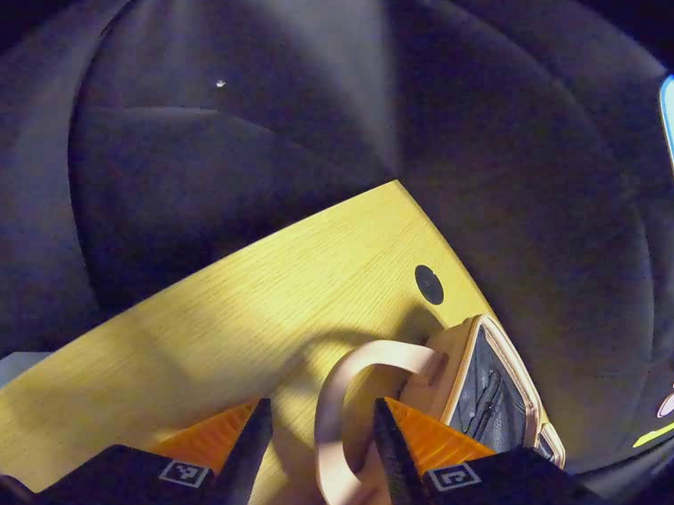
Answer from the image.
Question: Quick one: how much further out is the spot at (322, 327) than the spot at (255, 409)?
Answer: 9.7 cm

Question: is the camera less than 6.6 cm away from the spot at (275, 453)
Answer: nope

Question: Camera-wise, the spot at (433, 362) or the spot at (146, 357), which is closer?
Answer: the spot at (146, 357)

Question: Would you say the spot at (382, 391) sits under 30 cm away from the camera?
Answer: yep

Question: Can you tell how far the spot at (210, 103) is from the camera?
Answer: 30.1 cm

